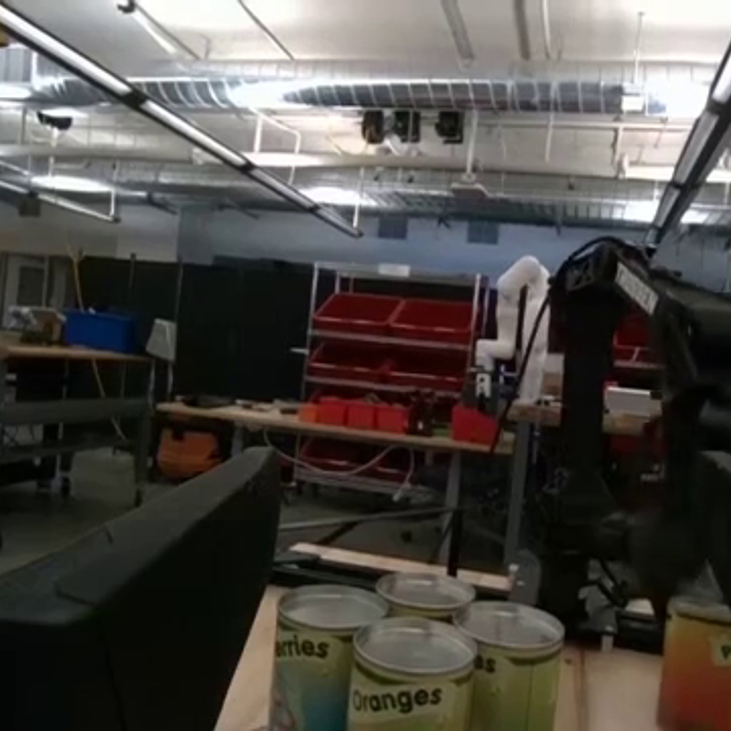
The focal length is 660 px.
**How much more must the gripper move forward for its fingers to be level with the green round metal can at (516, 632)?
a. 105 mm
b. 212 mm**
b

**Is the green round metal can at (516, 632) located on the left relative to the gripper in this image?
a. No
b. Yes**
a

